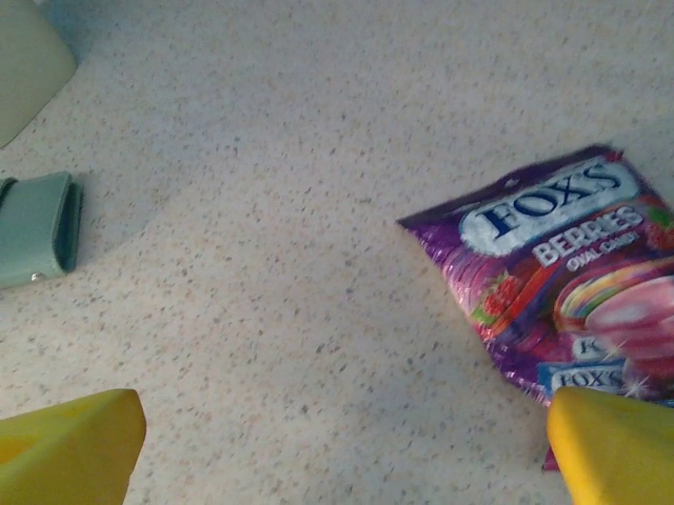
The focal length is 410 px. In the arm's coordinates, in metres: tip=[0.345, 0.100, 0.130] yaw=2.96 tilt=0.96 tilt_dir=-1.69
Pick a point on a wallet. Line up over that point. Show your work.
Wallet: pixel (40, 207)
Where the gripper would land: (368, 447)
Offset right in the picture ≈ -0.202 m
Offset up in the picture ≈ 0.139 m
Picture right, in the arm's axes = (cos(yaw), sin(yaw)) = (cos(2.96), sin(2.96)) = (-0.984, 0.181)
Picture up, in the arm's axes = (-sin(yaw), cos(yaw)) = (-0.181, -0.984)
Move = offset right × picture right + offset up × picture up = -0.202 × (-0.984, 0.181) + 0.139 × (-0.181, -0.984) = (0.174, -0.173) m
Goal = tip + move = (0.345, 0.100) + (0.174, -0.173) = (0.519, -0.073) m
Distance to move = √(0.174² + (-0.173)²) = 0.245 m
Lined up already (within 0.02 m)? 0.245 ≥ 0.02, so no
